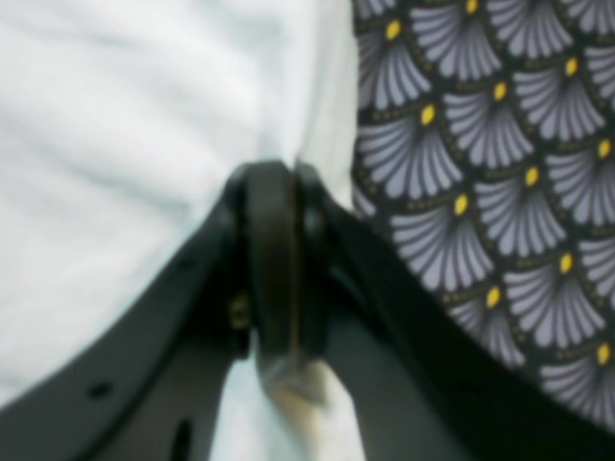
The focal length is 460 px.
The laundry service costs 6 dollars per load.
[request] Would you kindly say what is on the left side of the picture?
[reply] It is a piece of rumpled white fabric.
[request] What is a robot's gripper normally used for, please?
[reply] Grasping and moving objects
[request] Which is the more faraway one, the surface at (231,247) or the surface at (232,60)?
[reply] surface at (232,60)
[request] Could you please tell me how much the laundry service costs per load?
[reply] The laundry service costs 6 dollars per load.
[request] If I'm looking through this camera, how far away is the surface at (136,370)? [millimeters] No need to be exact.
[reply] 61
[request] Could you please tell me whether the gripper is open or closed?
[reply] The gripper appears to be closed, with its dark fingers together.
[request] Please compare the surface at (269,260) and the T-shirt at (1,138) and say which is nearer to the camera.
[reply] surface at (269,260)
